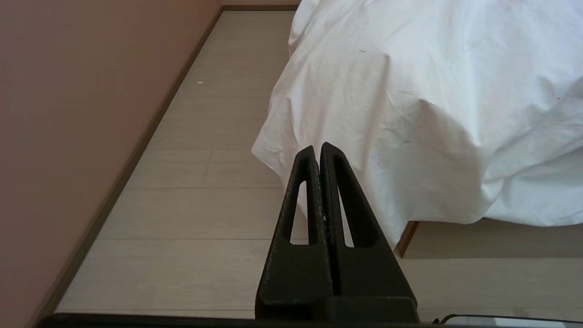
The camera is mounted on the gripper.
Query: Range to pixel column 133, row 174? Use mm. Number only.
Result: 1015
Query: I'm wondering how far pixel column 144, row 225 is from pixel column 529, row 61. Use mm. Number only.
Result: 938
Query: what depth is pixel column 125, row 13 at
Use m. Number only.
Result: 0.999
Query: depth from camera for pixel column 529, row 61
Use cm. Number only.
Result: 33.7
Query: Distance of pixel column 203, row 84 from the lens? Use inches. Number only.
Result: 57.3
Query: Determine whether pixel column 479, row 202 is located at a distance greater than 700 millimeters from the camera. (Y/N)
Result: N.
